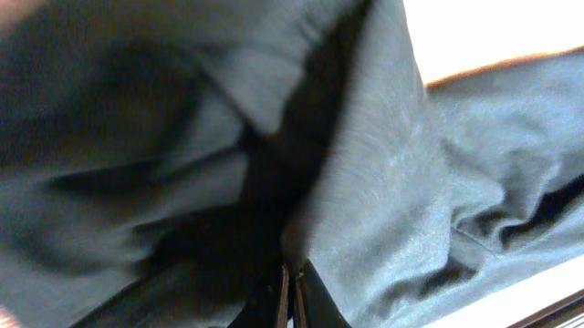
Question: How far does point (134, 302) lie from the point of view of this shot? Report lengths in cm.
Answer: about 14.5 cm

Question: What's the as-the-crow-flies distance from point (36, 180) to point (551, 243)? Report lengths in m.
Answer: about 0.339 m

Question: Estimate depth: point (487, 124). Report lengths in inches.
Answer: about 6.4 in

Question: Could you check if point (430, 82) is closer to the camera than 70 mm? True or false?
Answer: false

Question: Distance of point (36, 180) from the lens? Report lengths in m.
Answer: about 0.110 m

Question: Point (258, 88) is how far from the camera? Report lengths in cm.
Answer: about 12.1 cm

